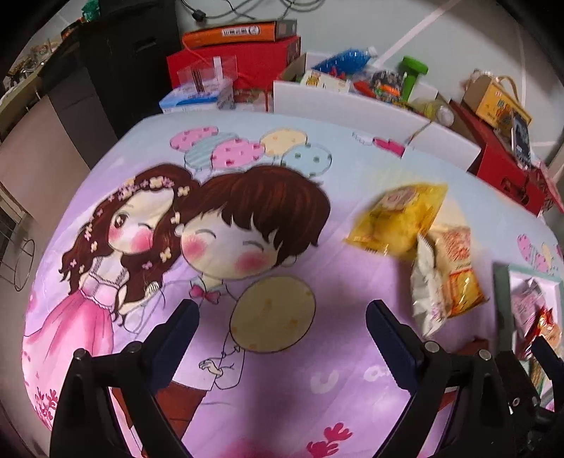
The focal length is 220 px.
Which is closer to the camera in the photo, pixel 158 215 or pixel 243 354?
pixel 243 354

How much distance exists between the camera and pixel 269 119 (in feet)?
0.945

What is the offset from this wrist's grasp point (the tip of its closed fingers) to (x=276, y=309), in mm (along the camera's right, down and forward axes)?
(-3, 17, 32)

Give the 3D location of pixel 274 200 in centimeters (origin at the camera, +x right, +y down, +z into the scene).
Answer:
(-0.7, -4.2, 21.3)

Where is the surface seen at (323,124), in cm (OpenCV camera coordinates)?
(6.4, -17.6, 28.5)

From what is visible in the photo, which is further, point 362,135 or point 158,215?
point 362,135

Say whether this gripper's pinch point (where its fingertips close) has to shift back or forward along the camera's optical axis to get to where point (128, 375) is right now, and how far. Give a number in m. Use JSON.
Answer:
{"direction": "back", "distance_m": 0.081}

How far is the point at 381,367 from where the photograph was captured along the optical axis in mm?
141

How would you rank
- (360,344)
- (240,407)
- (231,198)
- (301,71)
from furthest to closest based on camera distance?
1. (301,71)
2. (231,198)
3. (360,344)
4. (240,407)

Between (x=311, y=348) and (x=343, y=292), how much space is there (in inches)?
2.07

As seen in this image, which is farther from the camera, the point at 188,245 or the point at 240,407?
the point at 188,245

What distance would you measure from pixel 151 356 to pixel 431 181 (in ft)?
1.118

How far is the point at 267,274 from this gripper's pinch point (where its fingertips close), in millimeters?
48

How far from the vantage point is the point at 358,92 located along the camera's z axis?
1.262 feet

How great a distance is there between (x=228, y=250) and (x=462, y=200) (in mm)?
322

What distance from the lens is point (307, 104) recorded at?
12.31 inches

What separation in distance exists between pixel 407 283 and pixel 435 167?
216 millimetres

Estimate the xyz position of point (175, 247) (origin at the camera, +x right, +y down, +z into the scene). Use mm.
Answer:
(-99, 5, 185)

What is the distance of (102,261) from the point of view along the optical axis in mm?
175

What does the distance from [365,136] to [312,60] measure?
1.323 feet

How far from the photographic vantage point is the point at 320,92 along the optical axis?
0.942ft

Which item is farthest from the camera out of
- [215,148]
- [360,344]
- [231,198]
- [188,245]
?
[215,148]

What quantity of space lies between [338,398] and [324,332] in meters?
0.057

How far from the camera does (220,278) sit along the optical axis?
17.3 cm

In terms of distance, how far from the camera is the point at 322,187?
0.223 m

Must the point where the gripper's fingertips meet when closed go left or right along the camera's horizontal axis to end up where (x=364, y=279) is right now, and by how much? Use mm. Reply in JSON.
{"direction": "right", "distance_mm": 72}

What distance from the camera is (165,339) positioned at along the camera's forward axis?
0.243ft
